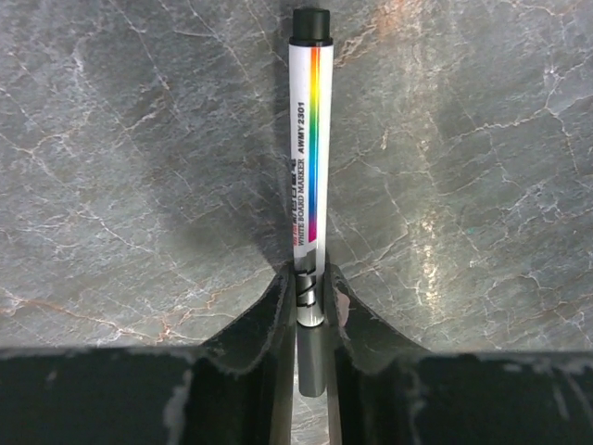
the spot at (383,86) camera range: 0.112 meters.
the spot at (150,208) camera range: 0.127 meters.
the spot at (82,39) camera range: 0.097 meters.
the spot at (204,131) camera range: 0.114 meters.
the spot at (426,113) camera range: 0.118 meters.
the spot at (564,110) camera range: 0.122 meters.
